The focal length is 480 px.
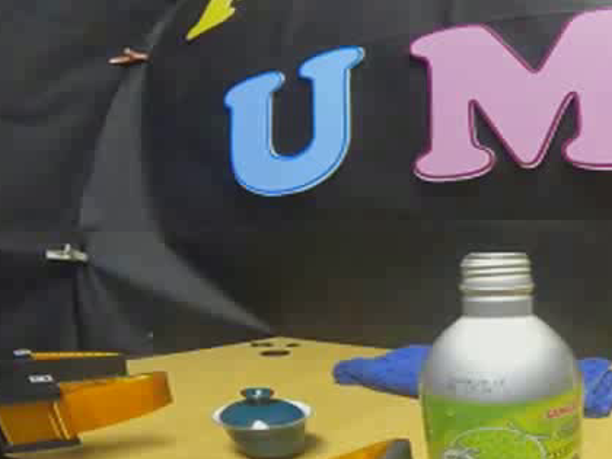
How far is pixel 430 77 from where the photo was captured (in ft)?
1.980

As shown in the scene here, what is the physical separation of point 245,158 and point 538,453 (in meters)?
0.784

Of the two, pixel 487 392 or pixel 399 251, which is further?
pixel 399 251

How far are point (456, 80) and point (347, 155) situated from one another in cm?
20.8

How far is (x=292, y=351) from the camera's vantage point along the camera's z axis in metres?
0.766

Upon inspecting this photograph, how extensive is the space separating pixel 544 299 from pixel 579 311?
0.156 ft

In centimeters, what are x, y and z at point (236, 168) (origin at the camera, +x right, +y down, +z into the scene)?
(-13.7, -12.7, 87.1)

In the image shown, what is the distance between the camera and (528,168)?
0.511 metres

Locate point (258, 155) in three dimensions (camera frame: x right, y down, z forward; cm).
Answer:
(-9.2, -14.6, 82.5)

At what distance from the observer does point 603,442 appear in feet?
0.840

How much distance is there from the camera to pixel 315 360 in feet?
2.269

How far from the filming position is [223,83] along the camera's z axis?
933 mm

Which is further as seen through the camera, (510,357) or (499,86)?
(499,86)

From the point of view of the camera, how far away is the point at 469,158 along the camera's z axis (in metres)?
0.565

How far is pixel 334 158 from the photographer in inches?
28.15

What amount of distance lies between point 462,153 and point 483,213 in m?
0.094

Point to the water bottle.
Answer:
(501, 427)
